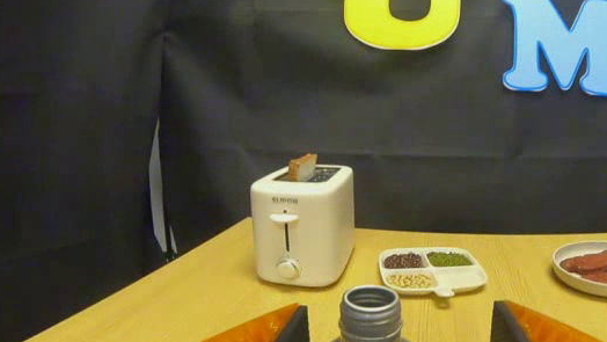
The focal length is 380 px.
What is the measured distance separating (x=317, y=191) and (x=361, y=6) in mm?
528

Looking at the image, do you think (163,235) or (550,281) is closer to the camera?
(550,281)

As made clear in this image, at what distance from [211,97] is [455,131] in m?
0.561

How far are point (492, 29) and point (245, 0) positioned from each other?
57.8cm

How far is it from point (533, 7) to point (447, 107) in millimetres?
343

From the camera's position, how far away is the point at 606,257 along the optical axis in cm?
42.0

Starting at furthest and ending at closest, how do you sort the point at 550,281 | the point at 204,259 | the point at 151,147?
1. the point at 151,147
2. the point at 204,259
3. the point at 550,281

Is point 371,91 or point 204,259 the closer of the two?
point 204,259

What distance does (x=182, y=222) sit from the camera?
3.197ft

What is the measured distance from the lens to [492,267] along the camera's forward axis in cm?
51.3

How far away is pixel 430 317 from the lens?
16.35 inches

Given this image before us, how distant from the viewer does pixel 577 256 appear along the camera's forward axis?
0.451 metres

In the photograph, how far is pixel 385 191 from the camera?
788 millimetres

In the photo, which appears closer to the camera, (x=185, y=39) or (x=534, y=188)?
(x=534, y=188)

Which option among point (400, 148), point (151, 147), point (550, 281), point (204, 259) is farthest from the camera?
point (151, 147)

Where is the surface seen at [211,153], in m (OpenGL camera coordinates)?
(-0.222, 0.045, -0.889)

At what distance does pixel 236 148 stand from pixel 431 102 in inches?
17.80

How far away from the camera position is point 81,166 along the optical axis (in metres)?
0.732

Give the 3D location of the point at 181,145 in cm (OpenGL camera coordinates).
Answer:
(-30.6, 6.8, -90.8)

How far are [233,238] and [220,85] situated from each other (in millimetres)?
409

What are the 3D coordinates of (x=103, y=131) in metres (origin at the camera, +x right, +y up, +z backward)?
(-0.460, 0.094, -0.772)

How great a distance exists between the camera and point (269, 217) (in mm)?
498

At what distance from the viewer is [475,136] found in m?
0.720
